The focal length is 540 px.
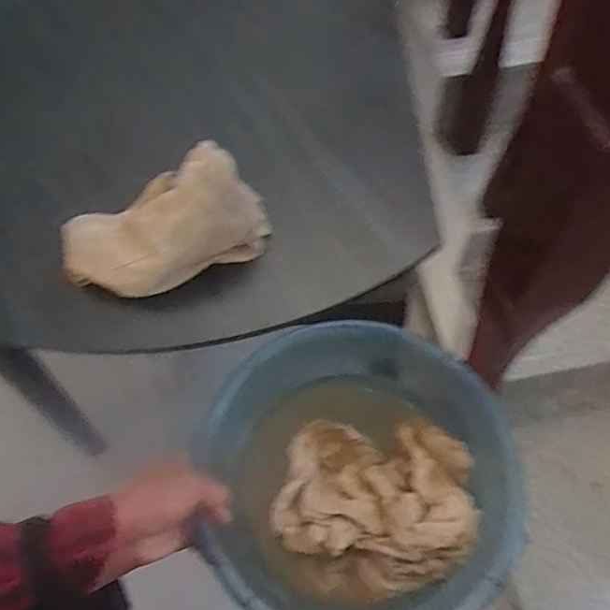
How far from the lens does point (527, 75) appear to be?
3.572ft

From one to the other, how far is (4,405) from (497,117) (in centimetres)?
110.2

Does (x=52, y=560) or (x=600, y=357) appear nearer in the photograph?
(x=52, y=560)

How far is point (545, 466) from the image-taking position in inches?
47.96

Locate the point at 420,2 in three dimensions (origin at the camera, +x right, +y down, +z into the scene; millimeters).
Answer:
(249, -653, 1174)

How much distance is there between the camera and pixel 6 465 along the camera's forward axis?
3.130 ft

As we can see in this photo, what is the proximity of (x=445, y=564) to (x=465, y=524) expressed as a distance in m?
0.041

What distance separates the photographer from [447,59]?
43.04 inches

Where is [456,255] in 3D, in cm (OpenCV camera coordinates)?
(33.3, -10.8, 119.8)

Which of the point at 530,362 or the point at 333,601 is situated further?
the point at 530,362

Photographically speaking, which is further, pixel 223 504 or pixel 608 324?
pixel 608 324

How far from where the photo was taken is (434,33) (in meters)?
1.211

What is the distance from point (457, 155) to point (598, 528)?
870mm

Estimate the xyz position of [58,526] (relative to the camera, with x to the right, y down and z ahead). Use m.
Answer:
(-0.182, 0.163, 0.400)

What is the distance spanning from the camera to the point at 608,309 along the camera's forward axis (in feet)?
3.807

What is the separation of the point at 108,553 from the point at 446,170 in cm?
103.3

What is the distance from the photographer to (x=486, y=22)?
1.041 meters

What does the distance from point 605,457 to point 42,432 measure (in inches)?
48.50

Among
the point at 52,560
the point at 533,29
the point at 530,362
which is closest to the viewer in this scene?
the point at 52,560

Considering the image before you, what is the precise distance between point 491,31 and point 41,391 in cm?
106.4

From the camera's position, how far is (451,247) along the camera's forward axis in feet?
3.912

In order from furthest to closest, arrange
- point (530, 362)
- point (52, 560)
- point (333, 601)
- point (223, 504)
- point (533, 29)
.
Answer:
point (530, 362), point (533, 29), point (333, 601), point (223, 504), point (52, 560)

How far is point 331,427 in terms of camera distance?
0.564 m
